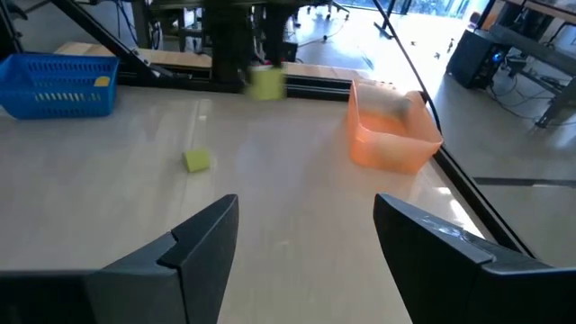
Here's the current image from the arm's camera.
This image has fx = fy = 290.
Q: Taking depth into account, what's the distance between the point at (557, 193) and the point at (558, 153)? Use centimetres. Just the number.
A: 56.4
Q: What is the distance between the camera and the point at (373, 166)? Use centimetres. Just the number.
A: 45.1
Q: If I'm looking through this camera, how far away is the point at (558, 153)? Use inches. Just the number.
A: 86.1
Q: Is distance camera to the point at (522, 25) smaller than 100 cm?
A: No
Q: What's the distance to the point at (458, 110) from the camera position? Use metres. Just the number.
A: 2.549
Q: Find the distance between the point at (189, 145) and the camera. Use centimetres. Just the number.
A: 43.0
